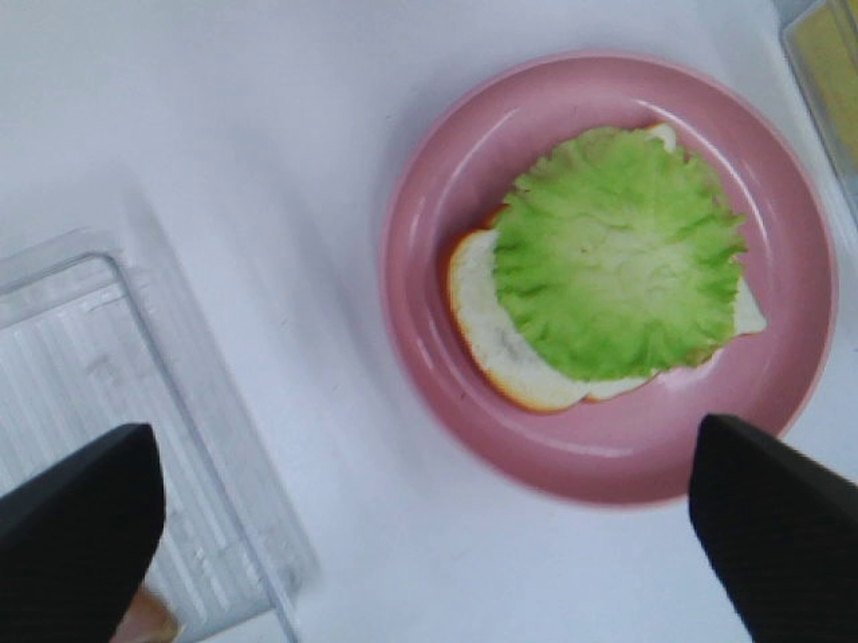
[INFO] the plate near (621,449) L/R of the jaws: Right
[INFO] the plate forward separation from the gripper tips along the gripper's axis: 16.7 cm
